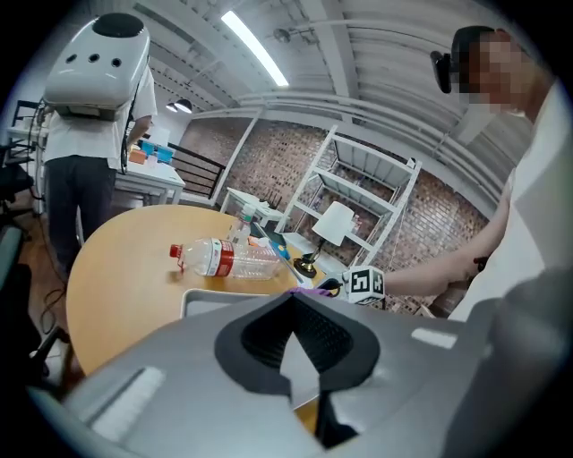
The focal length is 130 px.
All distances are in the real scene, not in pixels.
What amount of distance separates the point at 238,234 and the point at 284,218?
1.053 meters

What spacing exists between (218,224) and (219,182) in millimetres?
2746

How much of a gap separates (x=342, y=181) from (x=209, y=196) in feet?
9.671

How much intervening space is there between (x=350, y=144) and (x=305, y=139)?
119.1 cm

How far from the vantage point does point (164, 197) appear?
114.2 centimetres

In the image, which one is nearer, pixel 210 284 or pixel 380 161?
pixel 210 284

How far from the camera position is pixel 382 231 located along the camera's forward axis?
4.965ft

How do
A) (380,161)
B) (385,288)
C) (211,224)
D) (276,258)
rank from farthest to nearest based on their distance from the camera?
(380,161) > (211,224) > (276,258) > (385,288)

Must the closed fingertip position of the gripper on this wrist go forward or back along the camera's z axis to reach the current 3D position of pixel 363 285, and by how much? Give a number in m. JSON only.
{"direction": "forward", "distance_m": 0.154}

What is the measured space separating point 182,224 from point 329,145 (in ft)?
7.252

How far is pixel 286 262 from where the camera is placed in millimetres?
515

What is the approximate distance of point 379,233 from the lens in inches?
60.38

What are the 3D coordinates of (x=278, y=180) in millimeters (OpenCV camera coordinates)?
(-176, -838, 2299)

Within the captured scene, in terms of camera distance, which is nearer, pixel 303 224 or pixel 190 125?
pixel 303 224

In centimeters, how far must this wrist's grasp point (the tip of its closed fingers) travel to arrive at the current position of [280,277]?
44.0

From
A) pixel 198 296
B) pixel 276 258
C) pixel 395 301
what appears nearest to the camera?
pixel 198 296

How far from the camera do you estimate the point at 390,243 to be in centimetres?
149.9

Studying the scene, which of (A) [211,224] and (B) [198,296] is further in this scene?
(A) [211,224]

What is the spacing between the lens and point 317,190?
190.0cm

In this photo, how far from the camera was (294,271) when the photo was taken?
0.494 meters

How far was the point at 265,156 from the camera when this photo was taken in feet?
8.068

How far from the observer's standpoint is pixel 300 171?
2125 millimetres

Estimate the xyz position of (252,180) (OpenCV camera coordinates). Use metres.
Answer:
(-0.742, -0.958, 2.585)

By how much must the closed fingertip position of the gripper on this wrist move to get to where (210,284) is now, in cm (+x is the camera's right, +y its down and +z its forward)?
(-21.7, 9.8, 20.8)

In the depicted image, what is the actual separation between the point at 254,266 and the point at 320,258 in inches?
48.89

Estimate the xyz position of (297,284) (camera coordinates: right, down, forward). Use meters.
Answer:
(0.036, 0.238, 0.534)

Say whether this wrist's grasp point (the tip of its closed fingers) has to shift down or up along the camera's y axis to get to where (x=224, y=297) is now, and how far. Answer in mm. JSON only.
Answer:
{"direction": "down", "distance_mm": 111}
